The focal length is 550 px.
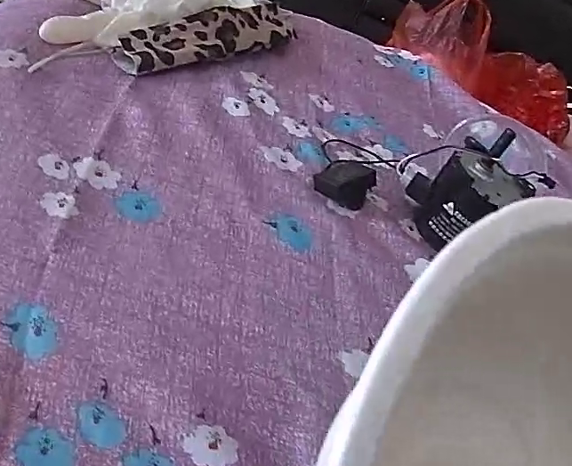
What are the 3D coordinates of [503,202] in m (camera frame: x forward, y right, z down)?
(0.322, 0.132, -0.024)

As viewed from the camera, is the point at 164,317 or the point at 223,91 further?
the point at 223,91

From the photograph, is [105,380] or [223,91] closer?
[105,380]

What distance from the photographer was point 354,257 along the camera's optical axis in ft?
1.008

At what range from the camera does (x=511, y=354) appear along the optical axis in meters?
0.145

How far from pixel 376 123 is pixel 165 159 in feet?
0.631

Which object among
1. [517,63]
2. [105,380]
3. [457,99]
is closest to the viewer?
[105,380]

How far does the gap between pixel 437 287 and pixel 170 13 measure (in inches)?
14.07

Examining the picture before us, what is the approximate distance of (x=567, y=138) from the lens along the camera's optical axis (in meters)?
1.147

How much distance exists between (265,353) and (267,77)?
0.847ft

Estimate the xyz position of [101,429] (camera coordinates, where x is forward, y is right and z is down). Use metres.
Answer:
(0.185, -0.069, 0.070)

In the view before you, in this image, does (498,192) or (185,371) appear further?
(498,192)

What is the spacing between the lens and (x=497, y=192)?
1.072 feet

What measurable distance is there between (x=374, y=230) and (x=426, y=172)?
0.099 metres

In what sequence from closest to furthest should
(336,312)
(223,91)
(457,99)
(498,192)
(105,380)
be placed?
(105,380), (336,312), (498,192), (223,91), (457,99)

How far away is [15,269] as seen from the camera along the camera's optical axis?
0.216 metres

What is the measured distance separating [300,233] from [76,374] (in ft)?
0.493

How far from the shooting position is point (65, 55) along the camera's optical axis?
34.9 cm

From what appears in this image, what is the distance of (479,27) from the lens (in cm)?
97.3

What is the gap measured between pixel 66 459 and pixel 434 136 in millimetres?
386

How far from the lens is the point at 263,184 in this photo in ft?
1.056

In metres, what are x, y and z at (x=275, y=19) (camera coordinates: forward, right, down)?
(0.466, -0.009, -0.194)

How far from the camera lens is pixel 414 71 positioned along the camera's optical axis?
1.768 feet
